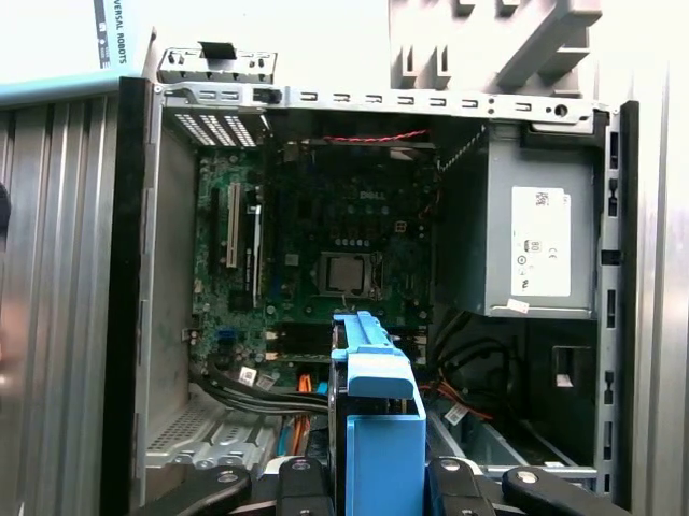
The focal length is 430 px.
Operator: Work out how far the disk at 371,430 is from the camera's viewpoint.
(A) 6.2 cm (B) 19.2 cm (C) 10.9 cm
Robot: (C) 10.9 cm
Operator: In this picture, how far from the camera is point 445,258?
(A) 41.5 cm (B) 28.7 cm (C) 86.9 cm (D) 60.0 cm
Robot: (A) 41.5 cm
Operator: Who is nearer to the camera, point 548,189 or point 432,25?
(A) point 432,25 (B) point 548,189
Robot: (B) point 548,189
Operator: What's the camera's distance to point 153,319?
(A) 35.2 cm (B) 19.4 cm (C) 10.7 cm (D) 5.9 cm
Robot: (A) 35.2 cm
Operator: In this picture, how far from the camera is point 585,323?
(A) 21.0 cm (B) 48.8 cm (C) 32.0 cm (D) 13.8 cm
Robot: (C) 32.0 cm
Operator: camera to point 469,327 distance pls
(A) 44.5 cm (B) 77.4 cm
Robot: (A) 44.5 cm
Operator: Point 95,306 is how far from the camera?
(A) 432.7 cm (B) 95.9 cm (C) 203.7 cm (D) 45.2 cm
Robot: (D) 45.2 cm
